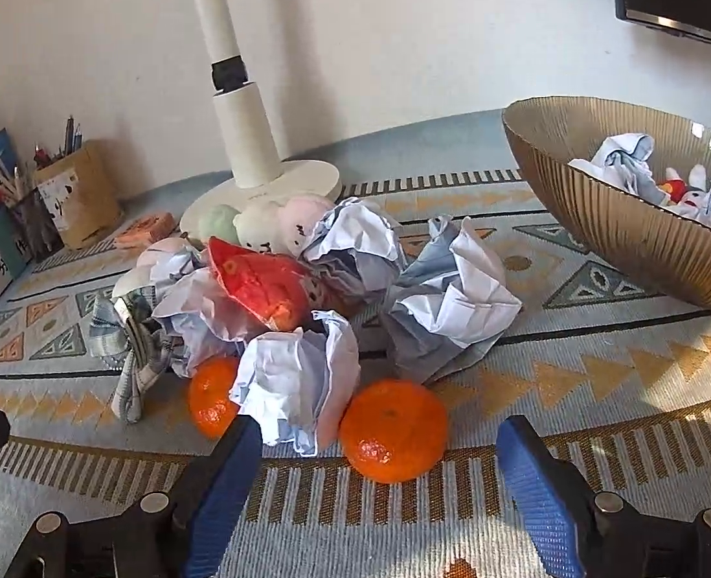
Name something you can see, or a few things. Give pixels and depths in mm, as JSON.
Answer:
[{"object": "bowl", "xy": [661, 245], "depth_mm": 130}]

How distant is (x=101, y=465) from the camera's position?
169 millimetres

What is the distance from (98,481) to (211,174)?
0.385 metres

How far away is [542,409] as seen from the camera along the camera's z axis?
6.08 inches

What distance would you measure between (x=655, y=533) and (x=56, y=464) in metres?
0.274

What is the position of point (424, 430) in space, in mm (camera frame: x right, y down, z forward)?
(24, 49, 130)

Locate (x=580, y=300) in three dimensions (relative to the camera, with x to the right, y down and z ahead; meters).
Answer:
(0.127, 0.005, 0.201)

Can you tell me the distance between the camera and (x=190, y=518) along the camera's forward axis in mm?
66

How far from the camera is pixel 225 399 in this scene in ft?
0.511

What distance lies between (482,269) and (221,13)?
325mm

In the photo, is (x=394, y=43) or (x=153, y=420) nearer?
(x=153, y=420)

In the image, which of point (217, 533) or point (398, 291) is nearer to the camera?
point (217, 533)

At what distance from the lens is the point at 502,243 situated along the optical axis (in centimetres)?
25.7

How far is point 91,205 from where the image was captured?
1.330 feet

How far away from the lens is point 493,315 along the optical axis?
0.518 feet

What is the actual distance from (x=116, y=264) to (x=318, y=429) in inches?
13.05

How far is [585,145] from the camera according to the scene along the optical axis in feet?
0.914

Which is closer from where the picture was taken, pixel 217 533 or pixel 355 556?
pixel 217 533
